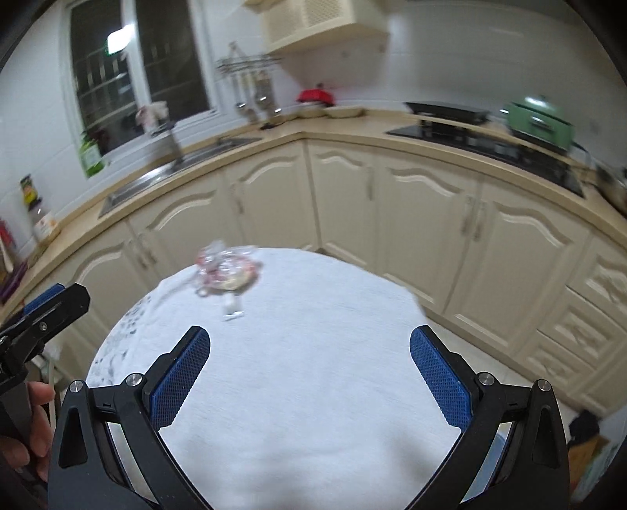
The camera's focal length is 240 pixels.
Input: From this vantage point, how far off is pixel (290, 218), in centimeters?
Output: 119.6
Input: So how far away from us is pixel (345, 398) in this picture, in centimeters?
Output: 22.6
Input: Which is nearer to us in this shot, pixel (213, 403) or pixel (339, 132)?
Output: pixel (213, 403)
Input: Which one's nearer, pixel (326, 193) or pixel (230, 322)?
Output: pixel (230, 322)
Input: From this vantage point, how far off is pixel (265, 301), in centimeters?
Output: 35.6
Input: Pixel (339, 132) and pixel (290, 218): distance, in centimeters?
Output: 48.9
